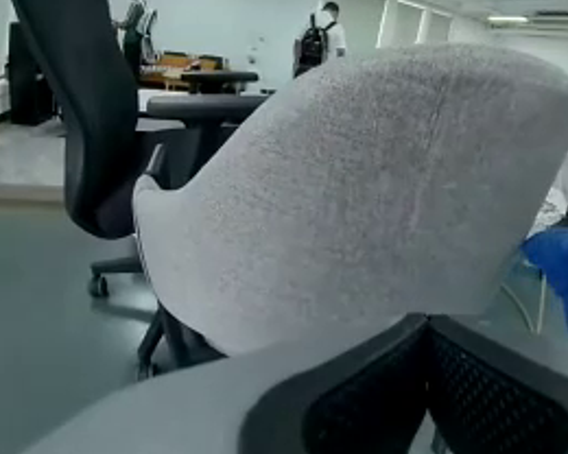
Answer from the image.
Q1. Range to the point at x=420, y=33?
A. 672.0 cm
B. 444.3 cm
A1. B

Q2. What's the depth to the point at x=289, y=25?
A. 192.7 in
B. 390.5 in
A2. A

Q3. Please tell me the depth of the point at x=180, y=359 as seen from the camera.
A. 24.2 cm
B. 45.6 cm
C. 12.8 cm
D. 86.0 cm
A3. B

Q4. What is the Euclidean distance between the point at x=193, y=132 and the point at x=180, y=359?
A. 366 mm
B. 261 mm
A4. A

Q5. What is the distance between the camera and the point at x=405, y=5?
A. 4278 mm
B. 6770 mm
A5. A

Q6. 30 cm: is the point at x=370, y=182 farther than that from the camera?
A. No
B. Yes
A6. A

